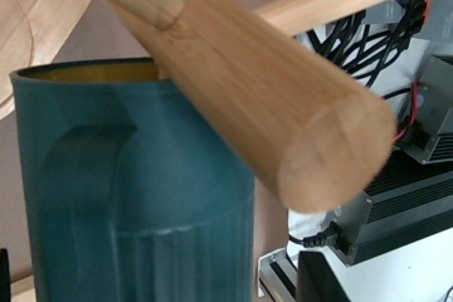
[INFO] TCP vertical move in camera frame for the cup at (155, 204): Up
[INFO] the cup at (155, 204) offset from gripper (L/R): 0.1 inches to the right
[INFO] the cup at (155, 204) distance to camera: 5.1 inches
